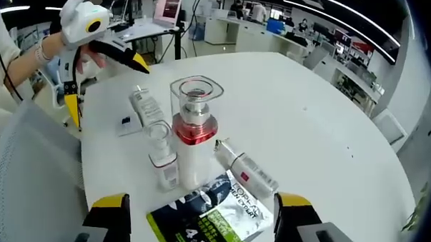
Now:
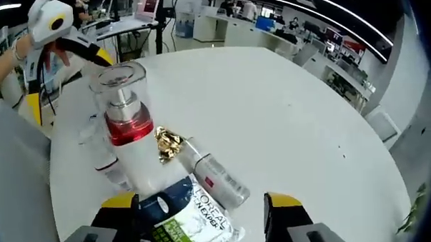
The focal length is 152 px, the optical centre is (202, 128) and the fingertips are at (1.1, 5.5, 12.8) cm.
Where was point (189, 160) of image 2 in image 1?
[226, 159]
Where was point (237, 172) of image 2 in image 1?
[266, 167]
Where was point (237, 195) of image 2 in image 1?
[268, 187]
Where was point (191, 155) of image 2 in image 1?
[228, 155]
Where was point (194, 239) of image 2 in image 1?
[234, 226]
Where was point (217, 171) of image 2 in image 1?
[251, 168]
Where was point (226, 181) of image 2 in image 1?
[258, 176]
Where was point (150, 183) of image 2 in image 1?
[196, 178]
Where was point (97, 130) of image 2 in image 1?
[132, 132]
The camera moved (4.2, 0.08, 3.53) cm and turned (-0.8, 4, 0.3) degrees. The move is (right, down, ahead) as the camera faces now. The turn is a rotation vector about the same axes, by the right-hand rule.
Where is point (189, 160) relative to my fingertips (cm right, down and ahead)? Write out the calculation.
Same point in image 1: (226, 159)
Lens distortion: small
With the camera's turn undone = (226, 159) rotated by (0.8, -4, -0.3) degrees = (215, 156)
Disparity in x = 215 - 189 = 26 px
Pixels from centre = 215 - 202 = 13 px
Depth = (focal length * move right - pixels from centre * move ahead) / disparity = (152 * 4.2 - 13 * 3.53) / 26 = (638.4 - 45.89) / 26 = 592.51 / 26 = 22.8 cm
Right of the camera = (x - centre x) * depth / focal length = (189 - 202) * 22.8 / 152 = -2.0 cm
Down from the camera = (y - centre y) * depth / focal length = (160 - 128) * 22.8 / 152 = 4.8 cm
From the fingertips = (right, down, depth) - fingertips = (-2.0, 4.8, 22.8) - (1.1, 5.5, 12.8) = (-3.1, -0.7, 10.0) cm
Between the fingers? no
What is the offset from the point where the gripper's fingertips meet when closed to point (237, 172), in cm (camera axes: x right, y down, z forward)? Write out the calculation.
Same point in image 1: (266, 167)
Lens distortion: too large to triangulate
Depth ~ 22.6 cm
Right of the camera ~ 5.6 cm
Down from the camera ~ 6.8 cm
From the fingertips = (right, down, depth) - fingertips = (5.6, 6.8, 22.6) - (1.1, 5.5, 12.8) = (4.5, 1.3, 9.8) cm
Between the fingers? no
